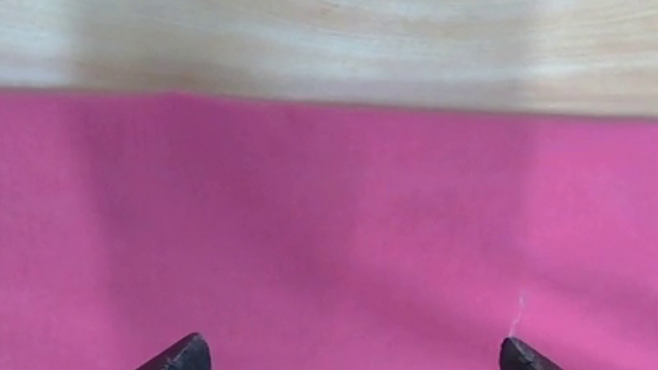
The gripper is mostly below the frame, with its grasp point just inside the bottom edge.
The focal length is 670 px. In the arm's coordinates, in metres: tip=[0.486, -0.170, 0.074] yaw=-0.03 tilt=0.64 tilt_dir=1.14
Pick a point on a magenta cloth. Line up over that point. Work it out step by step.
Magenta cloth: at (11, 248)
Spot straight below the gripper: (301, 283)
Error right in the picture ≈ -0.079 m
Error up in the picture ≈ 0.016 m
Picture right, in the arm's axes = (cos(yaw), sin(yaw)) = (cos(-0.03), sin(-0.03)) = (1.000, -0.030)
Picture up, in the arm's axes = (-sin(yaw), cos(yaw)) = (0.030, 1.000)
Move = error right × picture right + error up × picture up = -0.079 × (1.000, -0.030) + 0.016 × (0.030, 1.000) = (-0.079, 0.018) m
Target = tip + move = (0.486, -0.170) + (-0.079, 0.018) = (0.407, -0.152) m
Length of the move = √((-0.079)² + 0.018²) = 0.081 m
Already lined up (within 0.02 m)? 0.081 ≥ 0.02, so no
